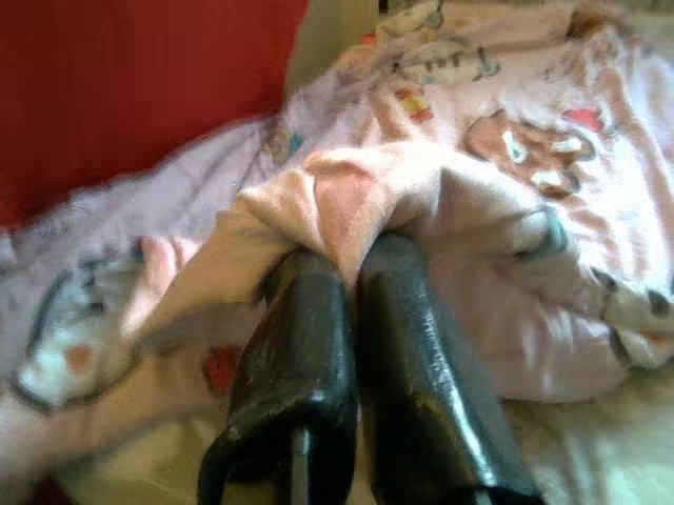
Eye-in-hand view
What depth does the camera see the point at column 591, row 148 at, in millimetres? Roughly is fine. Looking through the camera, the point at column 591, row 148 is about 635 millimetres away.
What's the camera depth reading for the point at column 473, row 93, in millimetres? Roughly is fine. In this image, the depth of the point at column 473, row 93 is roughly 789 millimetres.
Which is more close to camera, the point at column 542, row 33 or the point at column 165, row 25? Weighing the point at column 542, row 33 against the point at column 165, row 25 for camera distance, the nearer is the point at column 165, row 25.
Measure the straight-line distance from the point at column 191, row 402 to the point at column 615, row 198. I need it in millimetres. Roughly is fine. The point at column 615, row 198 lies at a distance from the point at column 191, row 402 of about 571 millimetres.
